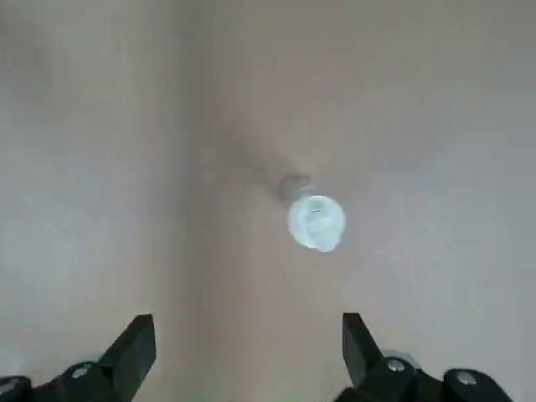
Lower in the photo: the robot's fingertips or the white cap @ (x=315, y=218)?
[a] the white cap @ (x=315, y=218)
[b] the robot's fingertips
b
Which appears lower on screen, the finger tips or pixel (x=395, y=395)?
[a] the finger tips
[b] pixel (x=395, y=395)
b
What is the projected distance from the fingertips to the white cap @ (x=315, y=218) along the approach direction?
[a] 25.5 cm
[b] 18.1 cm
b
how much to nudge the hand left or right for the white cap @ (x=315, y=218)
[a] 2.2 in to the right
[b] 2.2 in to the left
a
